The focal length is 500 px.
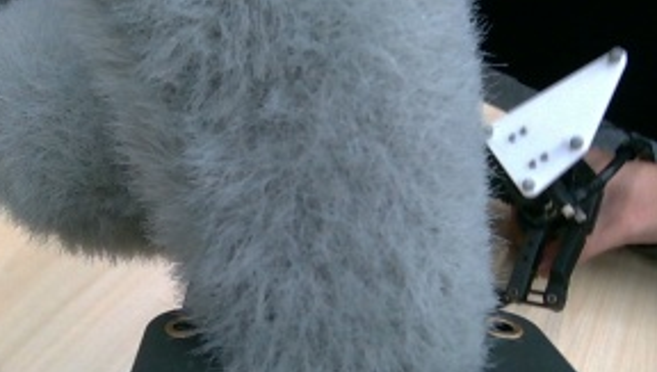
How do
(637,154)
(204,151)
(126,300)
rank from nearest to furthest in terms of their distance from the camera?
1. (204,151)
2. (126,300)
3. (637,154)

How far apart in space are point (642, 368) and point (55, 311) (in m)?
0.409

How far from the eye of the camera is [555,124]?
0.302 m

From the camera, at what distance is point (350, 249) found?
0.199ft

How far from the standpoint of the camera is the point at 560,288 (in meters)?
0.325

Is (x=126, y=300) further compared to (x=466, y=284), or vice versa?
(x=126, y=300)

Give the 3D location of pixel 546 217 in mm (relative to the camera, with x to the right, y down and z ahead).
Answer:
(136, 21, 329)

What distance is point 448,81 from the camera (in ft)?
0.213

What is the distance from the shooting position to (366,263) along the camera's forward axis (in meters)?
0.061

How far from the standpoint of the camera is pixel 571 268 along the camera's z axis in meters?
0.331

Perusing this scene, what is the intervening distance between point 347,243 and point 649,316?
0.429 m

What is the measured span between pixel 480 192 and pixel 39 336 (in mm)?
312

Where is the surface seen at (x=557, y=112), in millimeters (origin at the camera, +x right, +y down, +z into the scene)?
(130, -41, 303)

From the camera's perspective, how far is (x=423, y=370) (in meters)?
0.063

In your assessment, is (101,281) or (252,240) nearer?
(252,240)

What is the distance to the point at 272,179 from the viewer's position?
6.0 cm

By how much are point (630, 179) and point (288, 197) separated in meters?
0.360

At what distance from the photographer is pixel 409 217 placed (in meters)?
0.062

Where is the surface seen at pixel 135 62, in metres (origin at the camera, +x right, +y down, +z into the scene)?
(-0.023, -0.015, 0.059)

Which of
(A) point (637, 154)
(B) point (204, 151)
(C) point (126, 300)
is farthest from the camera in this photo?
(A) point (637, 154)

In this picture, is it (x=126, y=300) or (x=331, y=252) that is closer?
(x=331, y=252)

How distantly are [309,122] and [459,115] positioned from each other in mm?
20
